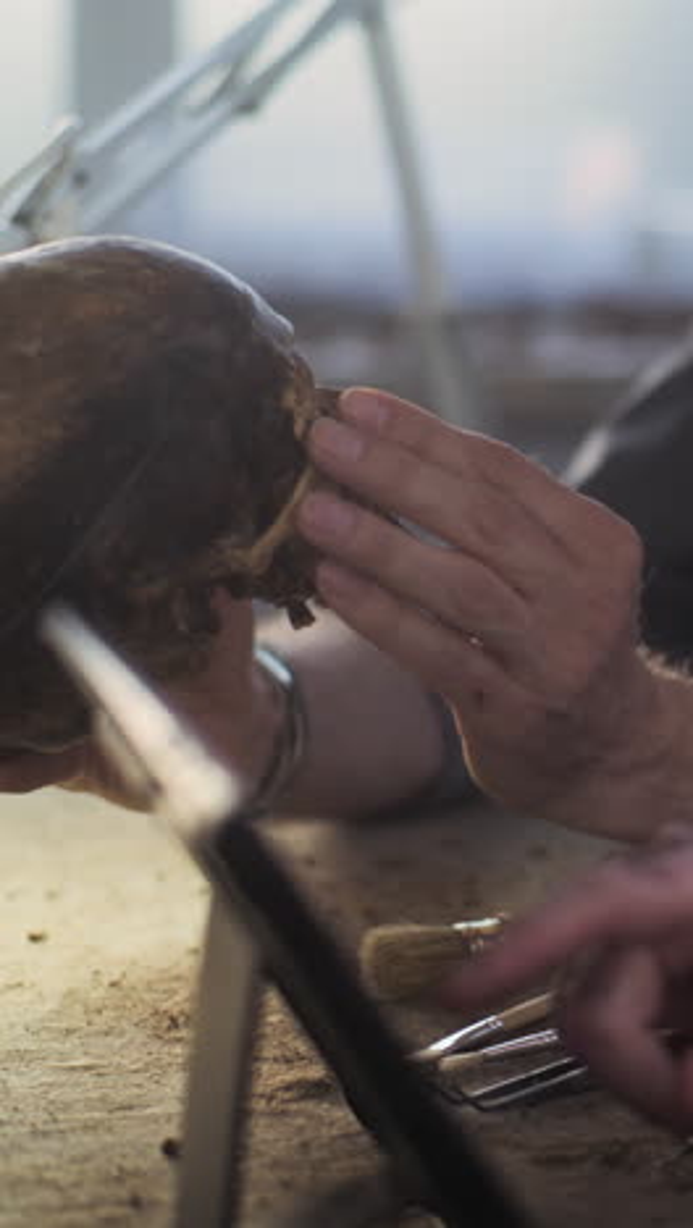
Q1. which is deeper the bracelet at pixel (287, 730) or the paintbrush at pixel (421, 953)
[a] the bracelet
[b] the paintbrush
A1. a

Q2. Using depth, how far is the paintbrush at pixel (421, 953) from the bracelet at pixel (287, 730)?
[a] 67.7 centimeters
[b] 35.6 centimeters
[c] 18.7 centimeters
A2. c

